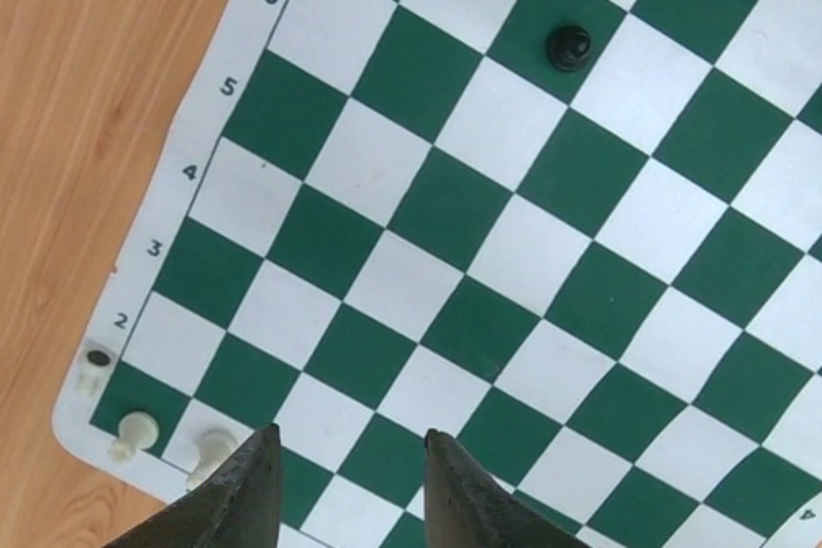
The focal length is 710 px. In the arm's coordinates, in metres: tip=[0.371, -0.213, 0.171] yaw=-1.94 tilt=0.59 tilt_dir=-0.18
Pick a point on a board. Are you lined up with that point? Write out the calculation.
Board: pixel (483, 246)
Spot straight below the gripper: (399, 290)
Offset right in the image ≈ 0.033 m
Offset up in the image ≈ 0.019 m
Image right, in the arm's axes = (cos(yaw), sin(yaw)) = (cos(-1.94), sin(-1.94)) = (-0.361, -0.933)
Image up, in the arm's axes = (-sin(yaw), cos(yaw)) = (0.933, -0.361)
Move = offset right × image right + offset up × image up = 0.033 × (-0.361, -0.933) + 0.019 × (0.933, -0.361) = (0.006, -0.038) m
Target = tip + move = (0.371, -0.213) + (0.006, -0.038) = (0.377, -0.251) m
Length of the move = √(0.006² + (-0.038)²) = 0.038 m
Lined up (within 0.02 m)? 0.038 ≥ 0.02, so no
